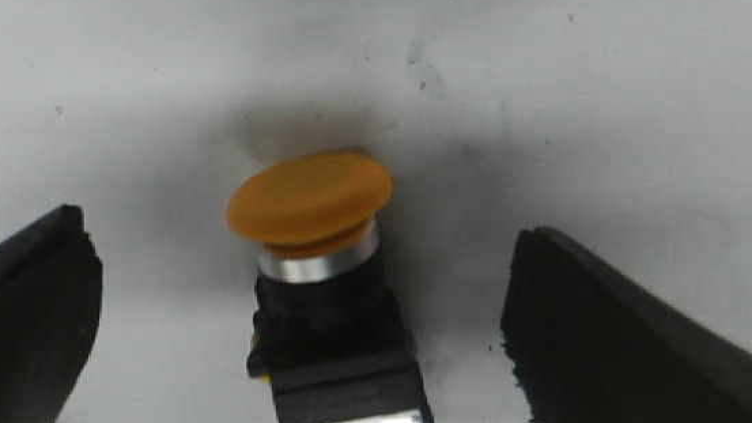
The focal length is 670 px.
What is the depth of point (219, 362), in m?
0.18
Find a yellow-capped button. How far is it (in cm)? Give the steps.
Pixel: (306, 204)
Opposite edges: (230, 226), (391, 185)
Size in pixels = sqrt((391 - 230)^2 + (226 - 185)^2) = 166 px
Real size ≈ 3.8 cm
Distance = focal length * real size / size in pixels = 670 * 3.8 / 166 = 15.3 cm
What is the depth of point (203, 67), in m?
0.17
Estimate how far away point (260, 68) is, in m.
0.17
